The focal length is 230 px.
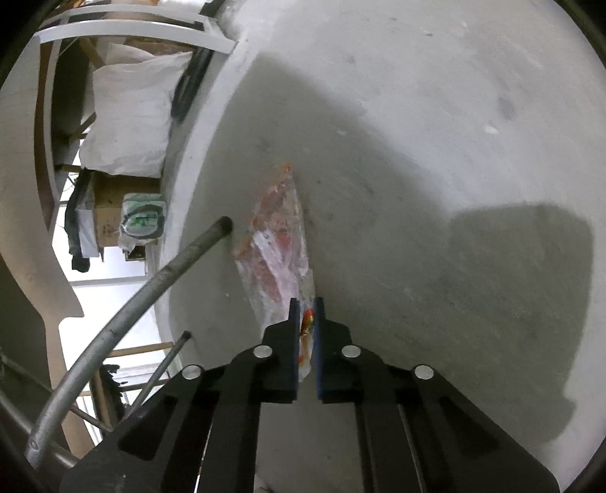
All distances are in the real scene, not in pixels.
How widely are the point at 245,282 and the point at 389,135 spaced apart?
20.1 centimetres

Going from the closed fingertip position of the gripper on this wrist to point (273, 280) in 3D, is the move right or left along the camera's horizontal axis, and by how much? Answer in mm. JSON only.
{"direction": "left", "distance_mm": 32}

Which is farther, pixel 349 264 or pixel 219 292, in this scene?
pixel 219 292

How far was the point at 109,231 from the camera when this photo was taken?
28.67 inches

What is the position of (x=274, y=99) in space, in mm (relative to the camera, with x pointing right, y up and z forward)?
(-38, 168, 220)

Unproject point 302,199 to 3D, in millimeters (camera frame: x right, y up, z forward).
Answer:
(-5, 41, 188)

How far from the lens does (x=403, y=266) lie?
0.132 m

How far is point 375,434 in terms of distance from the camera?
4.4 centimetres

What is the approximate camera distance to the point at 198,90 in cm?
50.6

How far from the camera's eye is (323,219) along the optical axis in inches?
6.87

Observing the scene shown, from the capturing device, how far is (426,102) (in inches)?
4.31

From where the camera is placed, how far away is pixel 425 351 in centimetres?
11.8

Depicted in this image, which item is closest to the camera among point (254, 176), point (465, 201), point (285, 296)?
point (465, 201)

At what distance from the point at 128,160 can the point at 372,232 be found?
993 mm

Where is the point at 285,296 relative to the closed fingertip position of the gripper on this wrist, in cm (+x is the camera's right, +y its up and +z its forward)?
(-2.0, -0.1, 6.0)

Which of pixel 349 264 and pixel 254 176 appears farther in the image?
pixel 254 176

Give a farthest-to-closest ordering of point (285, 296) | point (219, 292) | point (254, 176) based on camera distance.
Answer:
point (219, 292) → point (254, 176) → point (285, 296)

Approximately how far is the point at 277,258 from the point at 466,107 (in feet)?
0.600

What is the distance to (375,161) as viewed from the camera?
0.142 metres

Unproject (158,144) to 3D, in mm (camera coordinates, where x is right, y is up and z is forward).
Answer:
(-611, 431, 738)

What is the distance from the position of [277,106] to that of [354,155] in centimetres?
12.4

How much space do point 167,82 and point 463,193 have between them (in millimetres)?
1065

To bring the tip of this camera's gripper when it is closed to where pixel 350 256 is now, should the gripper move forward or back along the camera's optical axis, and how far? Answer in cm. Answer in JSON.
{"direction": "forward", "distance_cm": 3.0}

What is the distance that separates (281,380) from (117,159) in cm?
102.9

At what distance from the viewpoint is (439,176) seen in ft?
0.370

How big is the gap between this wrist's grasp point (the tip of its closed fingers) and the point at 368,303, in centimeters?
4.4

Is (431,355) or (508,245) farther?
(431,355)
